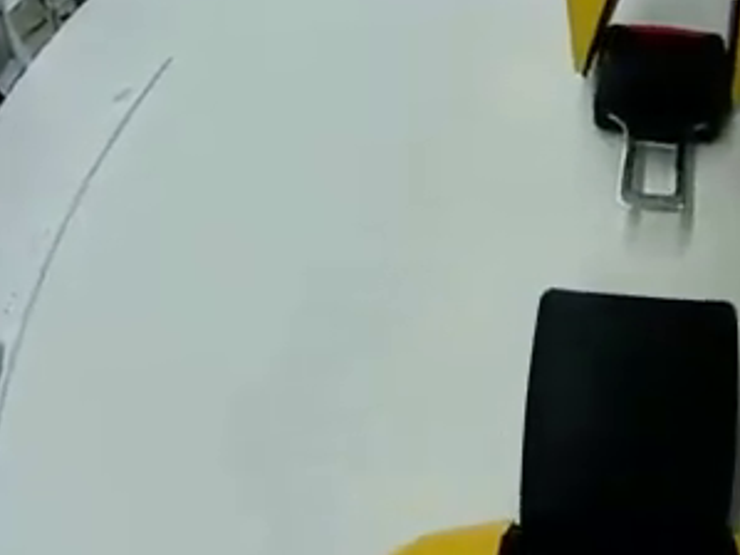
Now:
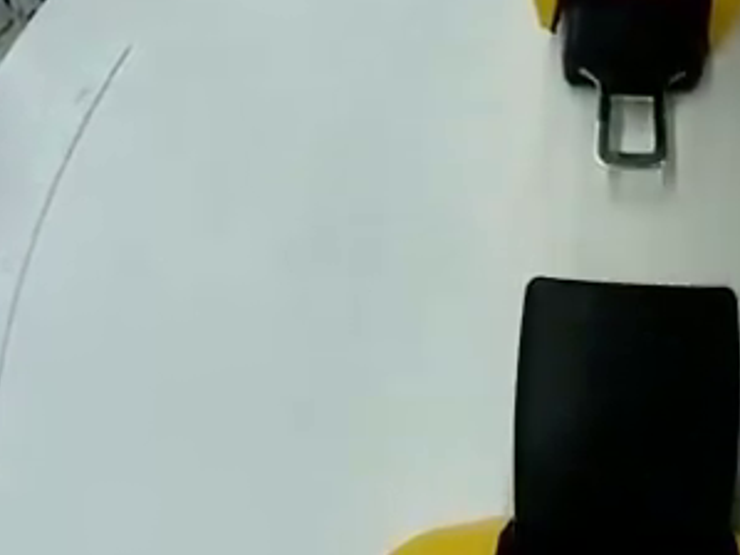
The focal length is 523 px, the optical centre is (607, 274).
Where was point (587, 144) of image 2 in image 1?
[611, 184]
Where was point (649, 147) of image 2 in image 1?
[669, 190]
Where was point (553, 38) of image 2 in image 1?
[584, 81]
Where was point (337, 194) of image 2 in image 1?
[372, 212]
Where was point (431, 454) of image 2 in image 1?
[450, 461]
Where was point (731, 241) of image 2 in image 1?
out of view
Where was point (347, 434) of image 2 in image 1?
[368, 438]
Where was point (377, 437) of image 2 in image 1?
[397, 442]
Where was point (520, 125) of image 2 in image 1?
[551, 158]
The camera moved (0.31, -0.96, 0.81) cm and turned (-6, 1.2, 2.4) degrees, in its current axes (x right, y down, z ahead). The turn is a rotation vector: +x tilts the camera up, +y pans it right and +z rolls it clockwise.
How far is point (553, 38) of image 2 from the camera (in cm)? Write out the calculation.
Same point in image 1: (584, 81)
Lens distortion: too large to triangulate
Depth by eye ≈ 19.3 cm
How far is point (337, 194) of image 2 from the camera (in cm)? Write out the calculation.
Same point in image 1: (372, 212)
Lens distortion: too large to triangulate
Depth by eye ≈ 16.7 cm
